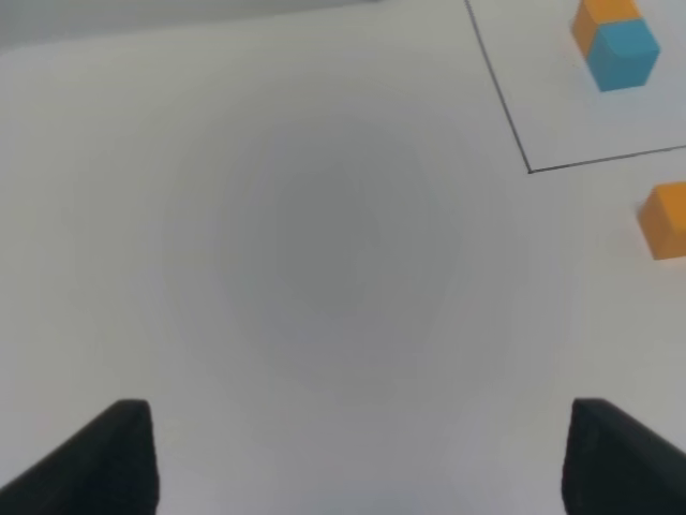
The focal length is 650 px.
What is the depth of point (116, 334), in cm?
46.0
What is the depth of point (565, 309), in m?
0.447
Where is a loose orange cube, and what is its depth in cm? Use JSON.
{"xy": [667, 220], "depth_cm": 44.6}
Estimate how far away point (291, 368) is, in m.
0.437
